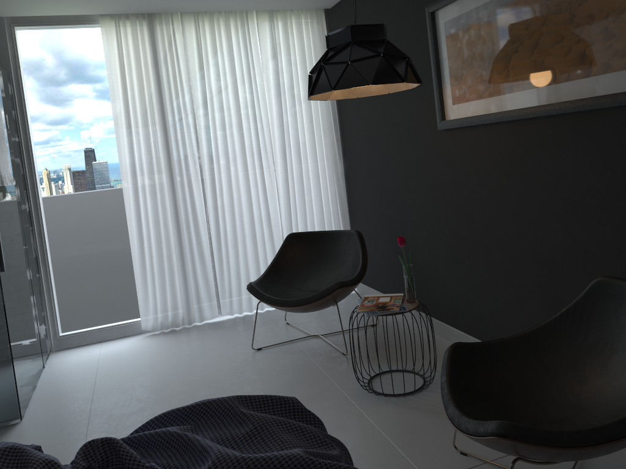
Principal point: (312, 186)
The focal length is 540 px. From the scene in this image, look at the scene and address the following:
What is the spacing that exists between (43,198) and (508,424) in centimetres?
371

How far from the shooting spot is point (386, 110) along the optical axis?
12.7 feet

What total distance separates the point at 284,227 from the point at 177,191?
944mm

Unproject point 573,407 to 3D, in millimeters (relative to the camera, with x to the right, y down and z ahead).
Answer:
(914, 777, 1894)

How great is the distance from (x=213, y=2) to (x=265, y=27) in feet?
1.92

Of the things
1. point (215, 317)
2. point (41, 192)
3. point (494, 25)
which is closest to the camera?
point (494, 25)

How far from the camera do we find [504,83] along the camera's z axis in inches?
104

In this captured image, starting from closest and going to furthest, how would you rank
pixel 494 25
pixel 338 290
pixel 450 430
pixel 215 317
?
pixel 450 430 < pixel 494 25 < pixel 338 290 < pixel 215 317

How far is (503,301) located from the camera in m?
2.87

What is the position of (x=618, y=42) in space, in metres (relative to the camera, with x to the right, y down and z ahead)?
(1.14, -0.54, 2.01)

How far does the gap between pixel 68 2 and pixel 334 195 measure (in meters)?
2.50

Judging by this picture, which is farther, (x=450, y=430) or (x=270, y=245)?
(x=270, y=245)

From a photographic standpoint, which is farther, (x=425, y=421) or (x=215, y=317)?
(x=215, y=317)

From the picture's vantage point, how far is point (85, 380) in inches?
136

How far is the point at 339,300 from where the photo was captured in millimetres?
3496

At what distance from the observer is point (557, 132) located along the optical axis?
2.36 metres

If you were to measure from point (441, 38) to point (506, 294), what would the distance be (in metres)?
1.46

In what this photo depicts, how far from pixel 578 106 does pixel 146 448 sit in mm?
1975

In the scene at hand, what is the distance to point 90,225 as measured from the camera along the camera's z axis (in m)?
4.22

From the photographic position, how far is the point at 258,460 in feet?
3.92

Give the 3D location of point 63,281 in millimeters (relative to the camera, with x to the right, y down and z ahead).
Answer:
(-1923, 733, 4168)

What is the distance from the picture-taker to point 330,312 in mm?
4295

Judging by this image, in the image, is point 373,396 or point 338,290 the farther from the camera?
point 338,290
